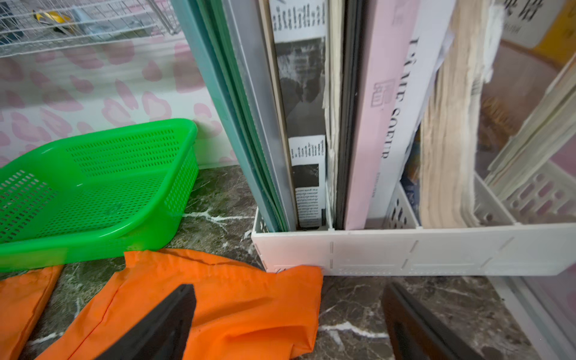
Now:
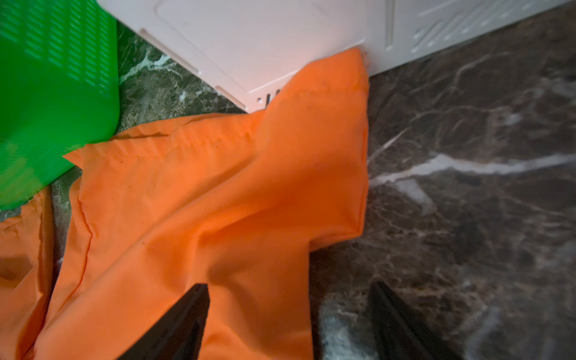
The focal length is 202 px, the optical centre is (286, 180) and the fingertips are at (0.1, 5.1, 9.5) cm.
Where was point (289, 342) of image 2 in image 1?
out of view
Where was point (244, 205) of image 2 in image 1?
[258, 323]
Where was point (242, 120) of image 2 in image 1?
[263, 274]
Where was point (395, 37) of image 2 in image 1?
[333, 267]
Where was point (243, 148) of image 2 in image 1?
[261, 291]
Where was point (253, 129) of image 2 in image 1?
[268, 282]
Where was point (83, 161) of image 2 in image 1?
[137, 261]
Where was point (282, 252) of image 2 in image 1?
[272, 356]
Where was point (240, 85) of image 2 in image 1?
[271, 261]
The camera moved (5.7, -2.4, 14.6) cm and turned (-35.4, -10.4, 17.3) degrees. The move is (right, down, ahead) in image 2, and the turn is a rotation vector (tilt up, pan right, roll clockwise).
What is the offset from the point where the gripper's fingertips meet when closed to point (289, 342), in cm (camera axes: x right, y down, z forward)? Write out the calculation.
Same point in image 1: out of view, so can't triangulate
Depth by eye ≈ 10.1 cm
Right of the camera ≈ 0.1 cm
Down from the camera ≈ 7.6 cm
Offset = (right, down, depth) - fingertips = (0.1, 7.6, 10.1) - (0.1, 5.1, 9.5) = (0.0, 2.5, 0.6) cm
Between the fingers? no
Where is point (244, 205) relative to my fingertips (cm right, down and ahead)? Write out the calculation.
Same point in image 1: (258, 323)
Lens distortion: small, but non-square pixels can throw off triangulation
Depth by eye ≈ 10.4 cm
Right of the camera = (x - centre x) · depth / focal length = (244 - 286) · 10.4 / 202 = -2.2 cm
Down from the camera = (y - centre y) · depth / focal length = (205 - 180) · 10.4 / 202 = 1.3 cm
Offset = (right, down, depth) - fingertips = (-2.2, 1.3, 10.4) - (0.1, 5.1, 9.5) = (-2.3, -3.8, 0.9) cm
Between the fingers? no
